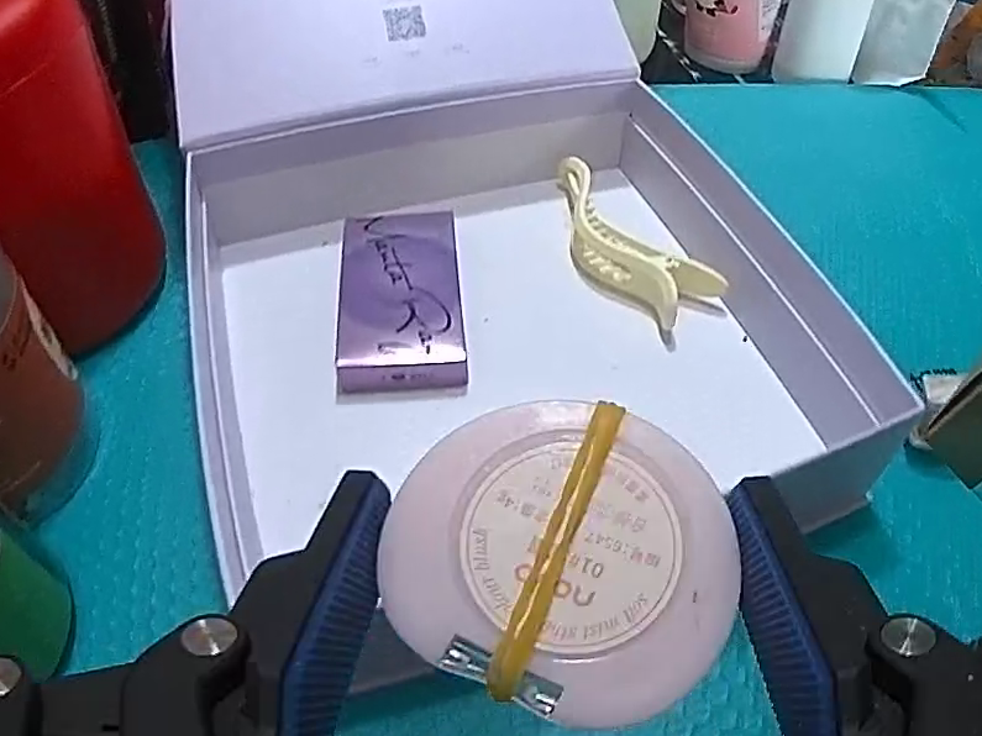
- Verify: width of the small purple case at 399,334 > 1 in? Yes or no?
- yes
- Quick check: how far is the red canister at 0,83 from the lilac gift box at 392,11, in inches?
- 7 in
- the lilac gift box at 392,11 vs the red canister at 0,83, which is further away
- the lilac gift box
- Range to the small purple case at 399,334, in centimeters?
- 29 cm
